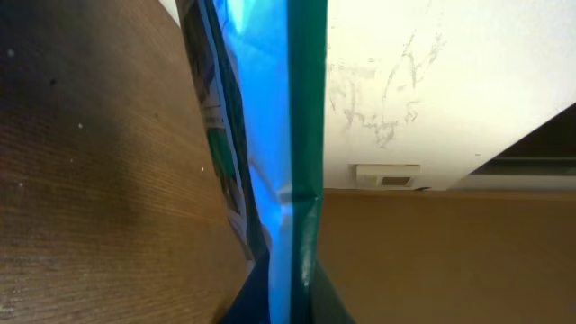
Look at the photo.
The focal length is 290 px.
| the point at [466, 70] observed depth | 271 mm |
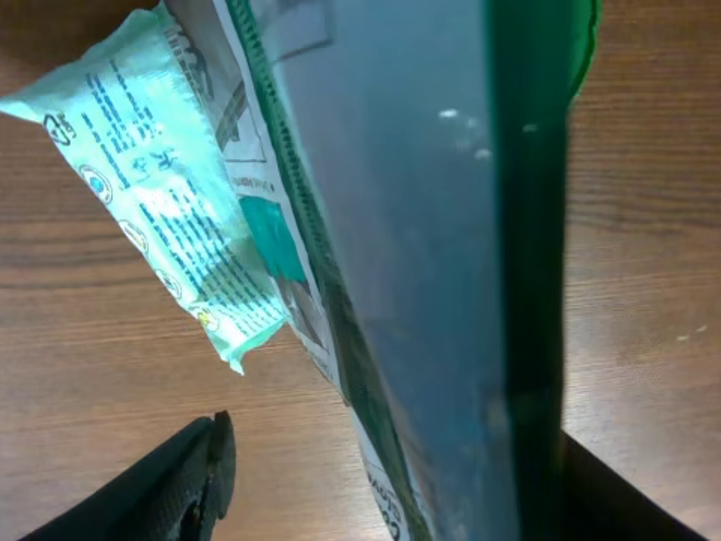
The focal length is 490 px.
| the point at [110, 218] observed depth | 191 mm |
